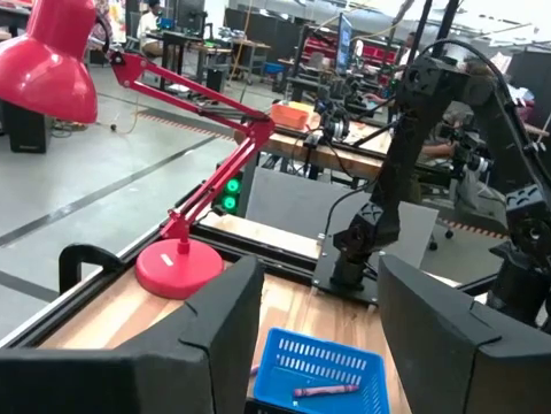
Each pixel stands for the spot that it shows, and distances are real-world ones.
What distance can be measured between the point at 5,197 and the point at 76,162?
0.819 meters

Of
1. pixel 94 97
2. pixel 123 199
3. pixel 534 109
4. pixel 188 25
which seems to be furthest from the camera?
pixel 188 25

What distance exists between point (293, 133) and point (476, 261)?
6.757ft

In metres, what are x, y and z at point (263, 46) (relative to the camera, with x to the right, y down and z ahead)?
(-0.162, -2.200, 5.124)

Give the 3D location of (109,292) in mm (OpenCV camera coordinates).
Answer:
(-255, 132, 579)

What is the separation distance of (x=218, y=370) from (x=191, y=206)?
58.8 centimetres

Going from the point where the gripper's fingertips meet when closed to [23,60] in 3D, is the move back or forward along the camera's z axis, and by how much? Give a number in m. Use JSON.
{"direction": "forward", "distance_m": 0.274}

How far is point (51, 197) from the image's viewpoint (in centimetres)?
264.7

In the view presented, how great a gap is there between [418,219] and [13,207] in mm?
2455

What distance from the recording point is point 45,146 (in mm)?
3329

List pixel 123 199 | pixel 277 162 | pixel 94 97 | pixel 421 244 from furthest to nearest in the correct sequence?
pixel 123 199, pixel 277 162, pixel 421 244, pixel 94 97

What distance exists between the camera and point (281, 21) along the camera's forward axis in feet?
16.636

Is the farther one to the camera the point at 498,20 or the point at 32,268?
the point at 498,20

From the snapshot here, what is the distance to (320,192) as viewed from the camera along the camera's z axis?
5.401 feet

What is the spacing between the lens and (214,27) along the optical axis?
17.125ft

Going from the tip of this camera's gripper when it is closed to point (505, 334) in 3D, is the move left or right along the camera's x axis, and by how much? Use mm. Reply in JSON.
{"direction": "right", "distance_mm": 25}

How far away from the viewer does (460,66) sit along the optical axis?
0.492 metres

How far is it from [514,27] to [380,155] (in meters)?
3.882

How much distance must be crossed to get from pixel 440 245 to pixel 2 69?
3212mm

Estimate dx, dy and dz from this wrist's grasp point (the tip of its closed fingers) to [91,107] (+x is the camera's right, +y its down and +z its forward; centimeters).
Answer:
(-22.3, -13.3, 32.0)

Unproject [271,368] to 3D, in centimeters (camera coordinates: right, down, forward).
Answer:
(-0.5, 21.6, 49.5)

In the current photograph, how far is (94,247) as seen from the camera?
0.597m

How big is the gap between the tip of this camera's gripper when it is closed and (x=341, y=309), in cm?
57.2

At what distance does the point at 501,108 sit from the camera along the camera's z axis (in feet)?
1.502

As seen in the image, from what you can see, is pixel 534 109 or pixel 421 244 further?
pixel 534 109

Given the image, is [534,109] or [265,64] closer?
[534,109]

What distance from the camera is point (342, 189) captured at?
1.624 metres
